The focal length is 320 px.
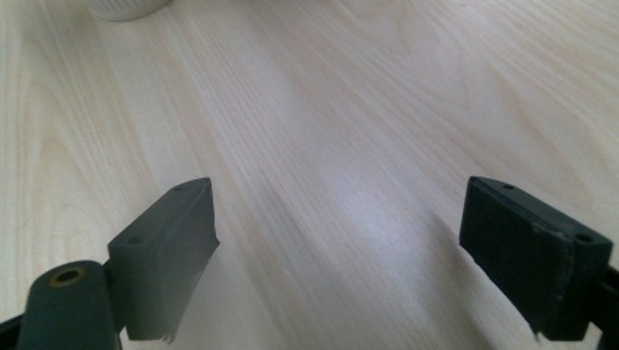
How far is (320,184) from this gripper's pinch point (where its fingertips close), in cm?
1.4

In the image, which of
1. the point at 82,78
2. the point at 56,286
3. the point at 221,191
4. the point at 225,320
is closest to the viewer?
the point at 56,286

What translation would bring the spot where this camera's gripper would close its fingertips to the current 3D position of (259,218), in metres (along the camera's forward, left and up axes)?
(0.008, 0.028, -0.008)

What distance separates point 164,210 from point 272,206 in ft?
0.170

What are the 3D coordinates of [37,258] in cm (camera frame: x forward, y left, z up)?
(12.1, 10.4, -3.2)

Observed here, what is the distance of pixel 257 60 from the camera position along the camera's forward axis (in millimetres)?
155

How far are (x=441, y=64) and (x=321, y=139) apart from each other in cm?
6.7

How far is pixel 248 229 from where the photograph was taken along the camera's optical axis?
0.390 feet

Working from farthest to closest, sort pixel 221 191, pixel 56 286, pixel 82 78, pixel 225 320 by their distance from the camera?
pixel 82 78 → pixel 221 191 → pixel 225 320 → pixel 56 286

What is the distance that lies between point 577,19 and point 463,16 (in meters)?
0.051

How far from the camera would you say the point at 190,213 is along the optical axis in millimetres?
78

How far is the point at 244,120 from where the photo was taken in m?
0.141

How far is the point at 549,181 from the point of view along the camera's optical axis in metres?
0.117

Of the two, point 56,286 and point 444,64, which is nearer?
point 56,286

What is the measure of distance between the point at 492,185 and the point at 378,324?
0.055 m

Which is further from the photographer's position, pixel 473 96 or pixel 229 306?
pixel 473 96

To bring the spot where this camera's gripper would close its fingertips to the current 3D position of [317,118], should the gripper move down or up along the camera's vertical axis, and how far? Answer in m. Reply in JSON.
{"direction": "up", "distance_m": 0.033}

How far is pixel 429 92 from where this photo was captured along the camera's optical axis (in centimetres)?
13.9

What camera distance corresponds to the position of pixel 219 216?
0.122 meters

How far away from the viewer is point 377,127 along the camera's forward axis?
5.26 inches

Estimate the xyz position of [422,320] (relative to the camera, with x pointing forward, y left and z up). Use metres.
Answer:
(0.101, -0.037, -0.046)

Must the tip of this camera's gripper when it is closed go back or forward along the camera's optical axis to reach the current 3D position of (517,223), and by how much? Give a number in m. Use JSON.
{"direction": "back", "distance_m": 0.041}

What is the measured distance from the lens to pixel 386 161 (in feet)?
0.415

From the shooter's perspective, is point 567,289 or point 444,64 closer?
point 567,289

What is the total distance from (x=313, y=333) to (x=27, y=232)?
4.72 inches

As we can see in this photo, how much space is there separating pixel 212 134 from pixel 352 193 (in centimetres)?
6.6

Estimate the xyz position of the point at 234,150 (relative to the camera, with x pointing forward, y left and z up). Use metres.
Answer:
(0.134, 0.031, 0.010)
